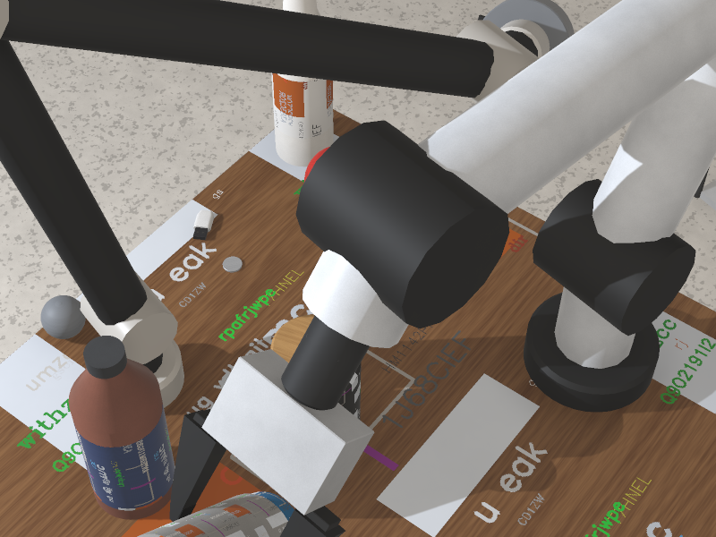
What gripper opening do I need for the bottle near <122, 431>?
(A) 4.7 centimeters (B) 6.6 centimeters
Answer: B
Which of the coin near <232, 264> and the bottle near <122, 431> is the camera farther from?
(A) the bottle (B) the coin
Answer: B
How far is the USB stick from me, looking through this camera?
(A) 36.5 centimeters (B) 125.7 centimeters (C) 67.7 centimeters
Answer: B
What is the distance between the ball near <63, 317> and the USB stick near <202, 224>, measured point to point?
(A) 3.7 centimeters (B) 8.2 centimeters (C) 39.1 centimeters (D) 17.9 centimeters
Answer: D
